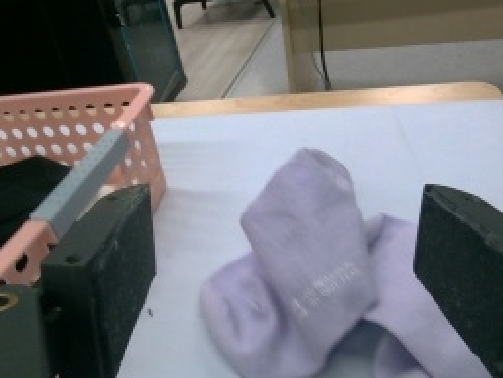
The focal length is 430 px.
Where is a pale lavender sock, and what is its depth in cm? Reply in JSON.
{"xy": [288, 298], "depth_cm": 19.7}
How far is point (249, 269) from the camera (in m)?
0.24
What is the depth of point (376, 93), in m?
0.44
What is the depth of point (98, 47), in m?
1.43
